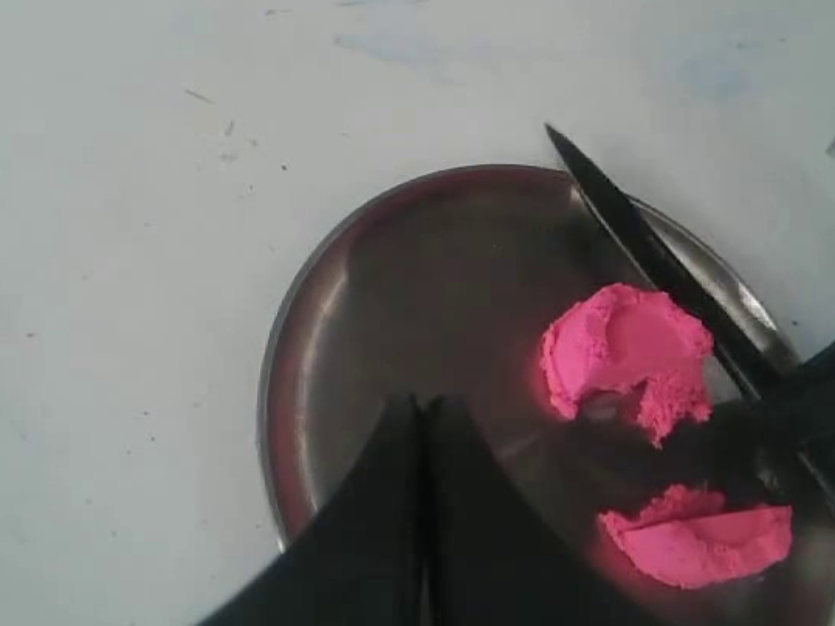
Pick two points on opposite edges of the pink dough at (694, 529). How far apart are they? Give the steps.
True size ~ 4.4 cm
Edges: (683, 588), (702, 491)
Size in pixels = sqrt((702 - 683)**2 + (588 - 491)**2) = 99 px
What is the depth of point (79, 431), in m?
0.297
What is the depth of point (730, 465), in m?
0.346
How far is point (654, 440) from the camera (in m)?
0.348
